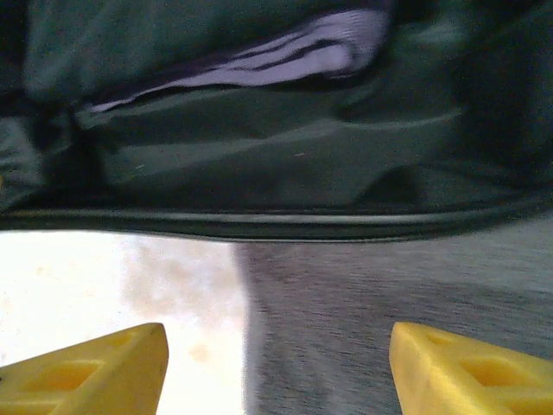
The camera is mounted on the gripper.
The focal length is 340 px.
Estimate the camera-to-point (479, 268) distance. about 164 mm
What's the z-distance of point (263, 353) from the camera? about 230 mm
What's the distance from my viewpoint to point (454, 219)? about 167 mm
